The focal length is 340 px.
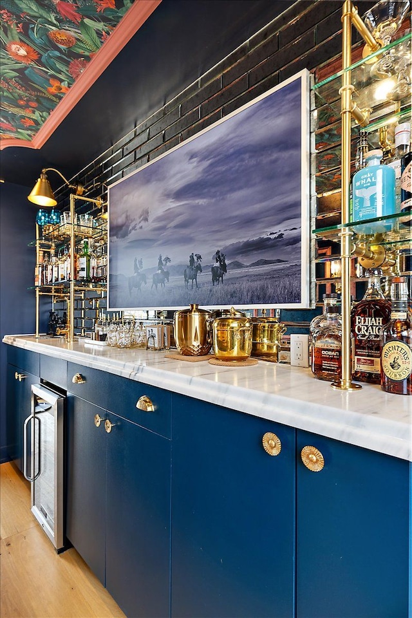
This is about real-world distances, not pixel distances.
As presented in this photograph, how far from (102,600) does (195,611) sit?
770 millimetres

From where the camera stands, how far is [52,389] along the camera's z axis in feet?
6.55

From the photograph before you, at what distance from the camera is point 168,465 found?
3.53 feet

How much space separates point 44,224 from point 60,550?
2483 mm

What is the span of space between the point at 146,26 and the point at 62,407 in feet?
5.89

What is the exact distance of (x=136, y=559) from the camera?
4.01 feet

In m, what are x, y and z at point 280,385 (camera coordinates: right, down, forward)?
(0.19, 0.19, 0.86)

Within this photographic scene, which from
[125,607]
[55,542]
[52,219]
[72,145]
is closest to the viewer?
[125,607]

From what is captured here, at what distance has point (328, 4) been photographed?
1.16 meters

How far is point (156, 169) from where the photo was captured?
6.35 ft

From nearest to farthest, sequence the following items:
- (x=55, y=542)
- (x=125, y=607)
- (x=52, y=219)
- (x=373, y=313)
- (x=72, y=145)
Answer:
(x=373, y=313), (x=125, y=607), (x=55, y=542), (x=72, y=145), (x=52, y=219)

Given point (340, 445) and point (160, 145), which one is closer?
point (340, 445)

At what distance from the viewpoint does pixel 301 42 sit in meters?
1.24

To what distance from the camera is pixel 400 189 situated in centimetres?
85

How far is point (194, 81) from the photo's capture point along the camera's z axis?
1.71 metres

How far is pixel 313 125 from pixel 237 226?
463 millimetres

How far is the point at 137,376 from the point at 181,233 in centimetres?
85

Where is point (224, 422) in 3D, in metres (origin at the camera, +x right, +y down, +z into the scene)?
(0.05, 0.30, 0.89)

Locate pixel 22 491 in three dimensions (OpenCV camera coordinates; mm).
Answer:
(-1344, 1335, 2494)

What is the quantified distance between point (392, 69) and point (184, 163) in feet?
3.43

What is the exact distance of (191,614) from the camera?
0.99 meters

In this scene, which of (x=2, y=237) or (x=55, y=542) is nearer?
(x=55, y=542)

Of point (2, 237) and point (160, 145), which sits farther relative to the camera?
point (2, 237)
